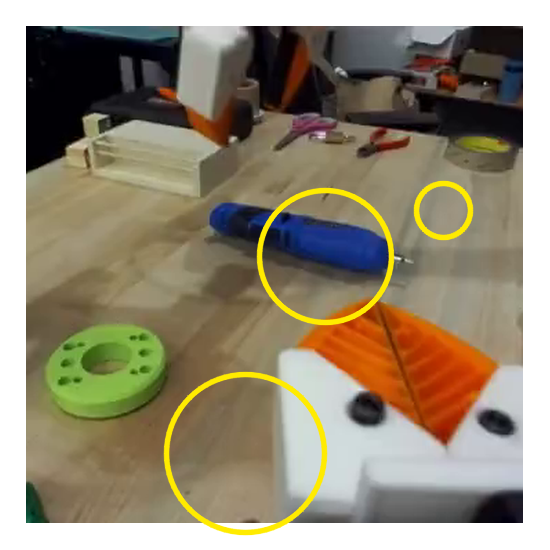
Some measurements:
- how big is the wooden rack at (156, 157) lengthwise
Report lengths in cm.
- Best guess, 21.6 centimetres.
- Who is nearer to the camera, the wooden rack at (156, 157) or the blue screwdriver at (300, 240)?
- The nearer one is the blue screwdriver.
